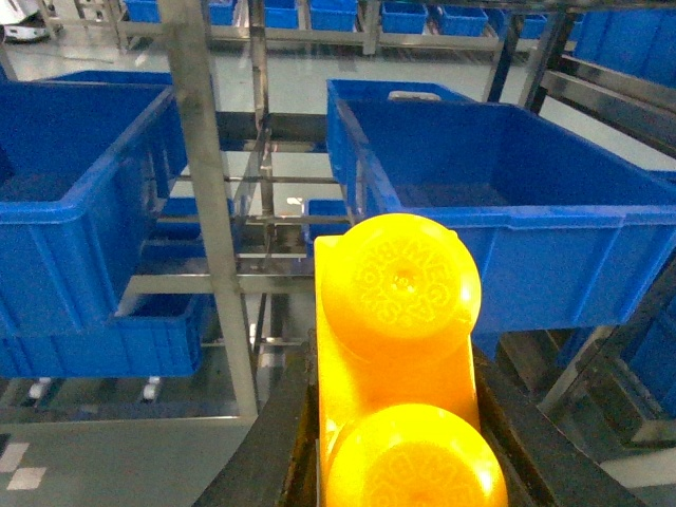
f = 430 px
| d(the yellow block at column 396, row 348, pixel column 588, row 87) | 113.0 cm. |
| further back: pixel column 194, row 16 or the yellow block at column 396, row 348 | Pixel column 194, row 16. |
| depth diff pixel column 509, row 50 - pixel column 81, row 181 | 69.9 cm. |
